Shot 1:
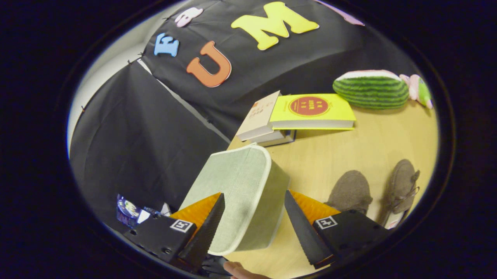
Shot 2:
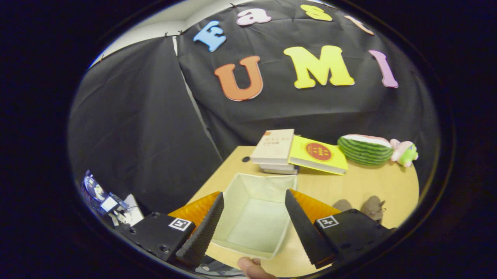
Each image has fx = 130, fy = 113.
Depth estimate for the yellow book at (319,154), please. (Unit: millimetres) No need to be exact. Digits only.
487
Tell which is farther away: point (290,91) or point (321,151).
point (290,91)
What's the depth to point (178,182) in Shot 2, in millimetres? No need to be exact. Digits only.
847
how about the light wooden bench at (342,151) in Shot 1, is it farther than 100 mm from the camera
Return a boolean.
True
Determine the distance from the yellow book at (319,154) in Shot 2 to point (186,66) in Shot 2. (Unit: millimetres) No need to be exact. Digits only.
1185
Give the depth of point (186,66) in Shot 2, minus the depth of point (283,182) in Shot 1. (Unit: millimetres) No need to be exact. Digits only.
477
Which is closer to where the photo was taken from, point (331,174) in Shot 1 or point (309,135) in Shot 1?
point (331,174) in Shot 1
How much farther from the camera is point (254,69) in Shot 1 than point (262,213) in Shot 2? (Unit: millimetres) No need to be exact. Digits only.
164
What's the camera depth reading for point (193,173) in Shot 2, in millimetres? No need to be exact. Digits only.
947
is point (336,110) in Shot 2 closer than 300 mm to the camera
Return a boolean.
False
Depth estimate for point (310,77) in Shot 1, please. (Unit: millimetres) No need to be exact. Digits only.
480
